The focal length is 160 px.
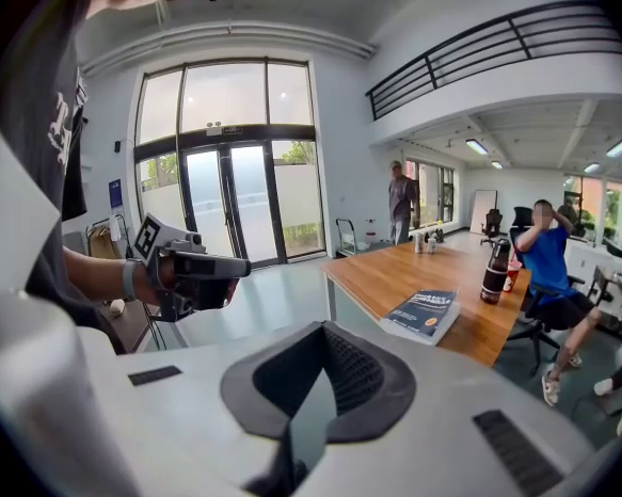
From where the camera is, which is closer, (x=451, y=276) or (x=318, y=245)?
(x=451, y=276)

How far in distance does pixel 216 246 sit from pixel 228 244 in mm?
248

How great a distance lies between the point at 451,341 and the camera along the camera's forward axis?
0.34 metres

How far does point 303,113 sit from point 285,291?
3.47 metres

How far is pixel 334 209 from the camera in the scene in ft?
10.30

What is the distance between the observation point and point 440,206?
4.66m

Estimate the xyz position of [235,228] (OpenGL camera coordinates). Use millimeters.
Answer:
(-1427, 364, -2892)

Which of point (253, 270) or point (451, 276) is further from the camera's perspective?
point (253, 270)

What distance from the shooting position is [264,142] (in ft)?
8.77

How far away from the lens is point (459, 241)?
379.0 cm

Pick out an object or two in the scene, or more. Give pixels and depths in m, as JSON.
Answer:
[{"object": "book", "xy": [423, 314], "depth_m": 0.415}]

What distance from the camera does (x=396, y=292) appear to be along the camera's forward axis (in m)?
0.65

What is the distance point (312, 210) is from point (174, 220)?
8.792 ft

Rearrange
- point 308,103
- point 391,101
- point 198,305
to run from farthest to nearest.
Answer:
1. point 308,103
2. point 391,101
3. point 198,305

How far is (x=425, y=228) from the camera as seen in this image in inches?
167.33

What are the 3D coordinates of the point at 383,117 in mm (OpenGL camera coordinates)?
(1387, 2580, -2438)

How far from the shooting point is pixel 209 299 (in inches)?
9.50

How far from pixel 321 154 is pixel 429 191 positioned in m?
4.01
